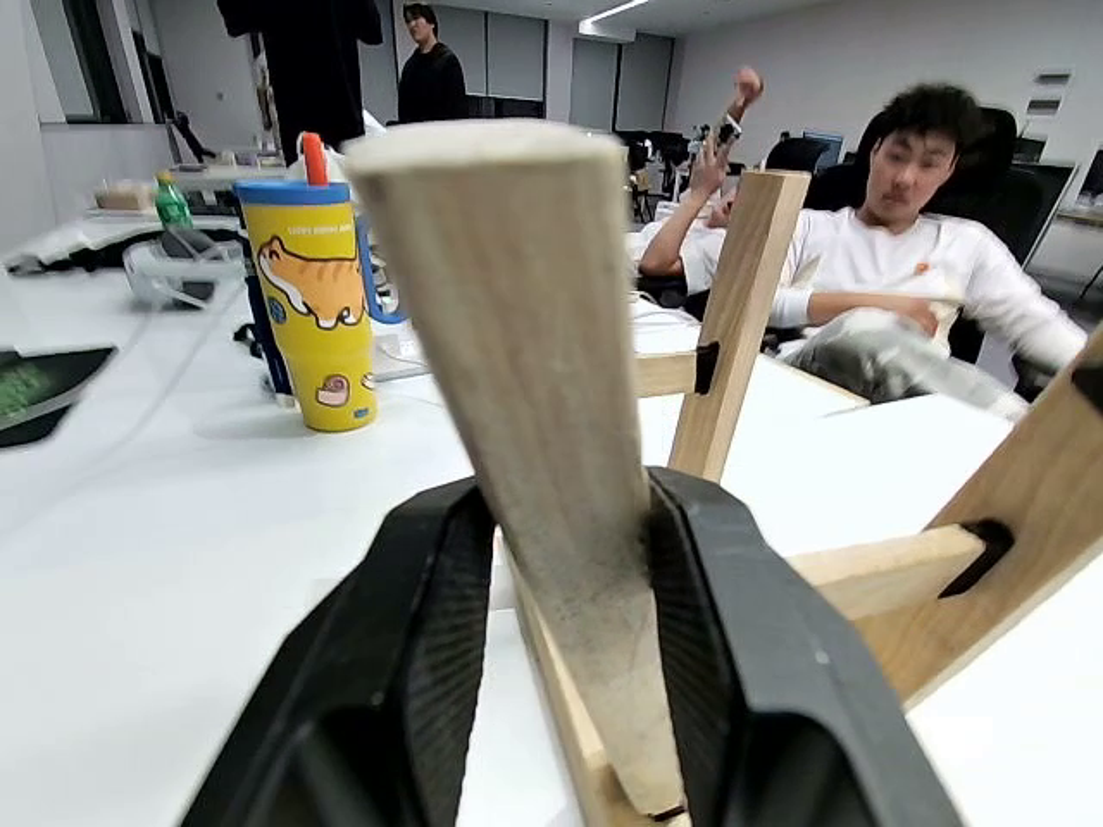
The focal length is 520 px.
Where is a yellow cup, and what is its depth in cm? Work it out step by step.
Location: (300, 224)
Endpoints: (267, 313), (362, 289)
Apparent span = √((362 - 267)² + (313 - 289)²) = 98 px
Physical span ≈ 7.6 cm
Distance = focal length · physical span / apparent span = 520 · 7.6 / 98 = 40.3 cm
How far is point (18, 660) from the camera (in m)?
0.255
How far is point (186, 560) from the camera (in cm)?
31.7
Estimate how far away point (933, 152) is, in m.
0.956
